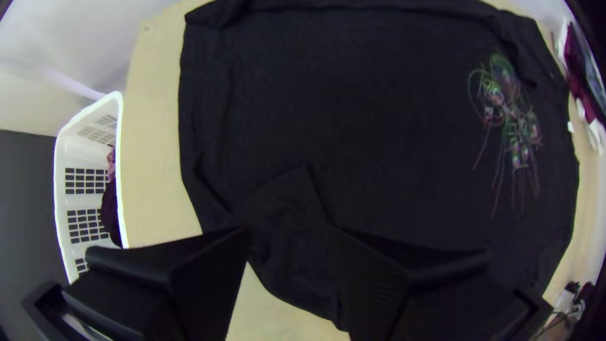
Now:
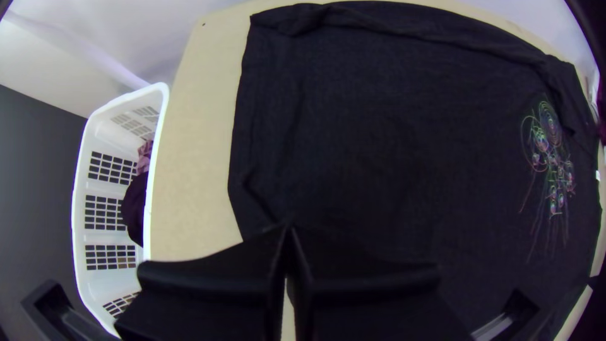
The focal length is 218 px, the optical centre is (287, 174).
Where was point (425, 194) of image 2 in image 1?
[358, 158]
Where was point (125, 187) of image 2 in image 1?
[100, 195]
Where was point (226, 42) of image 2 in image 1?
[166, 44]
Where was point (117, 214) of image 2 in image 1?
[98, 223]
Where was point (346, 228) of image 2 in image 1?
[286, 199]
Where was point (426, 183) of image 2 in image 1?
[357, 147]
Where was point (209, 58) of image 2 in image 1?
[152, 62]
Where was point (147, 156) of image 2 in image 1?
[114, 162]
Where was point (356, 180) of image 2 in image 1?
[288, 153]
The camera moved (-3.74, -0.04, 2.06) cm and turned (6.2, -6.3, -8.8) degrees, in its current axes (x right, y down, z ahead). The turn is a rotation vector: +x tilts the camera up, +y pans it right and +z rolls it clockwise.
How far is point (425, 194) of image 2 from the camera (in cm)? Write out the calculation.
Match in image 1: (358, 158)
Lens distortion: too large to triangulate
Depth by eye ≈ 16.9 cm
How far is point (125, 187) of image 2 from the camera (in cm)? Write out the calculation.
Match in image 1: (100, 195)
Lens distortion: too large to triangulate
Depth by eye ≈ 55.0 cm
